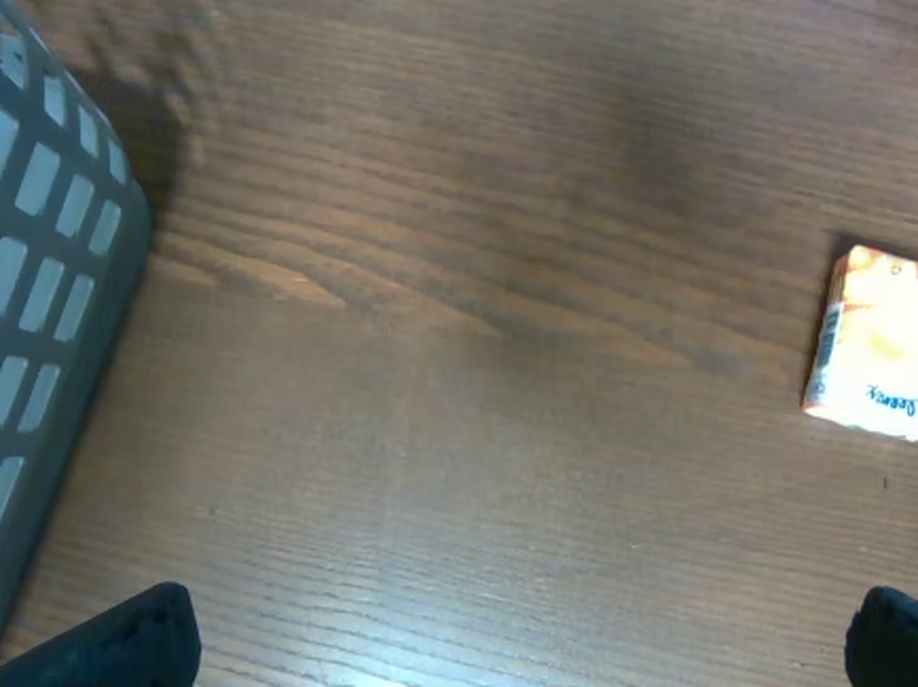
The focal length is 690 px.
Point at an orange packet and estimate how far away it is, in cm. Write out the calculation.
Pixel: (887, 358)
Endpoints: (871, 430), (909, 261)
Apparent size = sqrt((909 - 871)^2 + (430 - 261)^2) = 173 px
Actual size ≈ 7.5 cm
Distance from the camera = focal length * actual size / apparent size = 690 * 7.5 / 173 = 29.9 cm
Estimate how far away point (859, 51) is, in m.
0.343
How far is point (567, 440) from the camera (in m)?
0.315
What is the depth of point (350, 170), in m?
0.335
